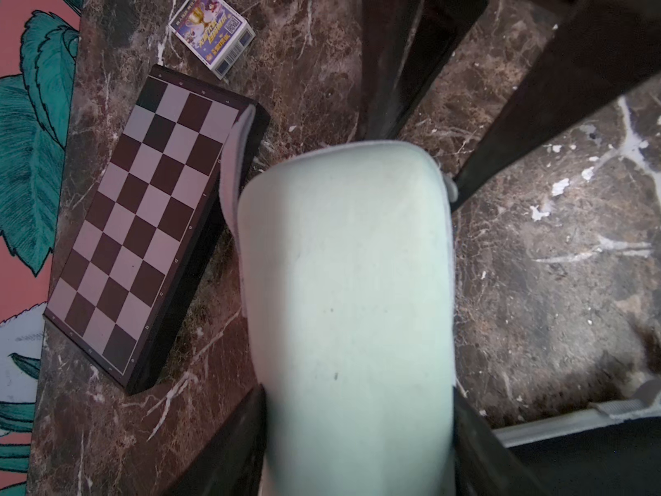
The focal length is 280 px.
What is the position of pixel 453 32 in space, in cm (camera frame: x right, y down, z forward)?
(5.0, -8.1, 10.6)

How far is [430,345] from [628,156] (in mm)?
237

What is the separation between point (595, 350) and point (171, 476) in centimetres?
37.9

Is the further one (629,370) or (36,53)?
(36,53)

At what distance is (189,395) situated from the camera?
28.8 centimetres

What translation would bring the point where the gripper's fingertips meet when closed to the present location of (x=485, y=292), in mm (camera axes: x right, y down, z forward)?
(114, -16, 112)

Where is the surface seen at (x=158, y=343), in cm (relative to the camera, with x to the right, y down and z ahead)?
(-16.4, 8.6, 28.2)

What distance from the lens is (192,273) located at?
0.924 feet

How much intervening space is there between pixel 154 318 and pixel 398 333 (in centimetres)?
27.3

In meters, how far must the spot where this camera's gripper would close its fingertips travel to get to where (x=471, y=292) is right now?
0.16

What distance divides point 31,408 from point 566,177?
63.2cm

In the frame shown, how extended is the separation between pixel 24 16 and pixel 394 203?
0.60 m

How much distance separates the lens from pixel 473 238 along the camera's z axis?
0.21 m

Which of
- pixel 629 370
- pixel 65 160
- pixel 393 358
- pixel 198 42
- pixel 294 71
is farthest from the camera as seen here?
pixel 65 160

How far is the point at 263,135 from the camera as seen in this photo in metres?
0.29

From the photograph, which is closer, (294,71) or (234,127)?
(234,127)

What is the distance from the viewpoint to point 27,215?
15.28 inches

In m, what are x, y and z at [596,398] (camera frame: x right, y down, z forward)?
(0.183, 0.096, 0.180)

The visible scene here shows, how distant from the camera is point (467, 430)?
0.07 meters

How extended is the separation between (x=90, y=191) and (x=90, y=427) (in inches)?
10.01

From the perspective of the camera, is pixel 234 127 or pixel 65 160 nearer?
pixel 234 127

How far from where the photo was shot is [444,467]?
7.5 cm

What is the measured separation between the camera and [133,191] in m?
0.30

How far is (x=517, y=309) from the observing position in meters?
0.20

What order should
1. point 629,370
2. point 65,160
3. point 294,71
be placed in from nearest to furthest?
point 629,370
point 294,71
point 65,160

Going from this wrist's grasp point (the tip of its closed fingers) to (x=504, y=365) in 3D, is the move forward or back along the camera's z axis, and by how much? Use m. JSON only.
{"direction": "forward", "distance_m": 0.104}

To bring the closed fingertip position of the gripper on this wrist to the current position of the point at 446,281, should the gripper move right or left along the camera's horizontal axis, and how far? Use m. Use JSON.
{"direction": "right", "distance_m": 0.026}
